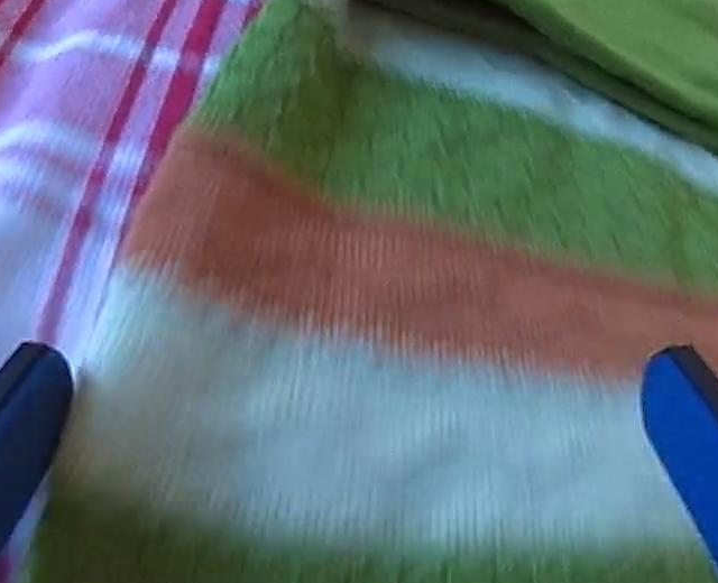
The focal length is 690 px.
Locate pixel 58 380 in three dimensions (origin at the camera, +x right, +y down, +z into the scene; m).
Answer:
(-0.046, 0.016, 0.101)

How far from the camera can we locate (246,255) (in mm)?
129

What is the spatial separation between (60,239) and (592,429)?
11.3 cm

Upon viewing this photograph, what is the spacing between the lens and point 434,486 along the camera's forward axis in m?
0.12

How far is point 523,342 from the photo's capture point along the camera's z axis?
14.0 centimetres

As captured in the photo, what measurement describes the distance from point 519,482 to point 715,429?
0.04 metres

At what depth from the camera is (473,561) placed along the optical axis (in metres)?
0.11

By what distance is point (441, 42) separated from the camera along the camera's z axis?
0.19m

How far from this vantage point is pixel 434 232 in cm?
14.9

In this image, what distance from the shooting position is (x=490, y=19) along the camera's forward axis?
0.19 m

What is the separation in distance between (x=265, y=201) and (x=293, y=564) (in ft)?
0.23

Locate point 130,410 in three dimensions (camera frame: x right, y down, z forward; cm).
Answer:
(-3.7, 2.1, 10.8)

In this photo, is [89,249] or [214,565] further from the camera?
[89,249]

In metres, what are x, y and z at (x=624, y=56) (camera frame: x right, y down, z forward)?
(0.081, -0.068, 0.189)

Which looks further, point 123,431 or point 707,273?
point 707,273

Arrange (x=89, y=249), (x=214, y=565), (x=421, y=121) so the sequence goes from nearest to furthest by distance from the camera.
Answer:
(x=214, y=565)
(x=89, y=249)
(x=421, y=121)

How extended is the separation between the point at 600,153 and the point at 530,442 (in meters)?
0.09

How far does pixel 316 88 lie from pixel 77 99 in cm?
5.6

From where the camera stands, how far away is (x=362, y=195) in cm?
14.8

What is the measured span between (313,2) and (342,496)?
116mm

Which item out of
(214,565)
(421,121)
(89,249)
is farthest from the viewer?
(421,121)

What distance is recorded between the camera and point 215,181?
0.13 metres

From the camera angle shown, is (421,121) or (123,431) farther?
(421,121)
